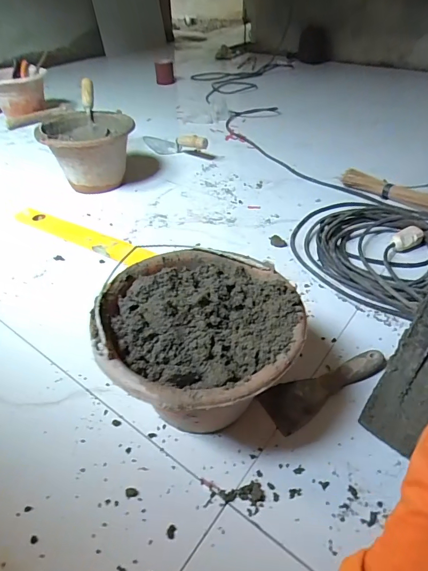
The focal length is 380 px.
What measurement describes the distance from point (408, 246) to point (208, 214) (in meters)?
0.473

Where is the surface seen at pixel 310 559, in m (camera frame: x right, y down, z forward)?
(0.103, 0.291, 0.402)

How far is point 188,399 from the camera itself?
36.7cm

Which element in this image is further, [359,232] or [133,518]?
[359,232]

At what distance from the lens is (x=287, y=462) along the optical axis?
480 millimetres

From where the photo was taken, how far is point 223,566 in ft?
1.318

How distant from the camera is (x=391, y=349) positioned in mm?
618

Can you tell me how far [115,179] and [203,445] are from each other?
82.4 centimetres

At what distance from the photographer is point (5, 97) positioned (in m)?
1.653

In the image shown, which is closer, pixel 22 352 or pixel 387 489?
pixel 387 489

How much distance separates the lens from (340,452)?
49.0 cm

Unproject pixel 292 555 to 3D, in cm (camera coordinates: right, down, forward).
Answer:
(8.4, 28.9, 40.6)

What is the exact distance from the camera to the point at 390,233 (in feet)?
2.876

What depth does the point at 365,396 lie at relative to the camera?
21.50 inches

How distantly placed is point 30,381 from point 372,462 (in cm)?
50.8

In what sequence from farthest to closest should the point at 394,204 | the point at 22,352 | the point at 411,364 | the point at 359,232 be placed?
the point at 394,204, the point at 359,232, the point at 22,352, the point at 411,364

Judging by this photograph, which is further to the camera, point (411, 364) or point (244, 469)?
point (411, 364)

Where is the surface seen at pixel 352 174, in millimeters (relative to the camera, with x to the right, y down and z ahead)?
(384, -307, 1052)

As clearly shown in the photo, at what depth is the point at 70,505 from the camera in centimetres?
45.2

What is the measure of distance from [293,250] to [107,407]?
498 millimetres

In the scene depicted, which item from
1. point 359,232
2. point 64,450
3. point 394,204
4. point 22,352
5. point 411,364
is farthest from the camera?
point 394,204

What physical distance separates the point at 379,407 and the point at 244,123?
1.363 m

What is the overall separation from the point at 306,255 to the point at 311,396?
0.345 metres
